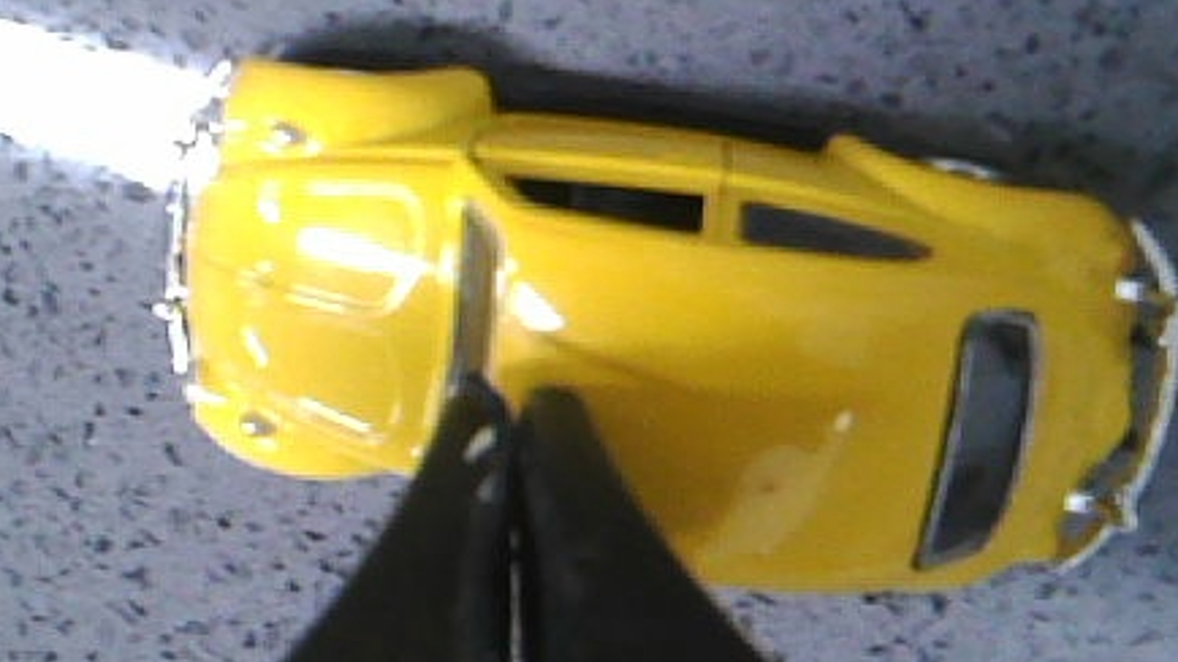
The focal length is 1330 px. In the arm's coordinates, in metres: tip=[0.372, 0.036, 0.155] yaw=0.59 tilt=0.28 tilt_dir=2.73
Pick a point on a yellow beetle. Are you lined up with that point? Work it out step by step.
Yellow beetle: pixel (677, 356)
Going straight down, the gripper lands at: (585, 339)
Gap right in the picture: about 0.013 m
Gap up in the picture: about 0.010 m
Picture right, in the arm's axes = (cos(yaw), sin(yaw)) = (cos(0.59), sin(0.59)) = (0.831, 0.556)
Picture up, in the arm's axes = (-sin(yaw), cos(yaw)) = (-0.556, 0.831)
Move = gap right * picture right + gap up * picture up = 0.013 * (0.831, 0.556) + 0.010 * (-0.556, 0.831) = (0.005, 0.016) m
New position = tip + move = (0.372, 0.036) + (0.005, 0.016) = (0.377, 0.052) m
Distance to move = sqrt(0.005^2 + 0.016^2) = 0.017 m
Lined up (within 0.02 m)? 0.017 < 0.02, so yes
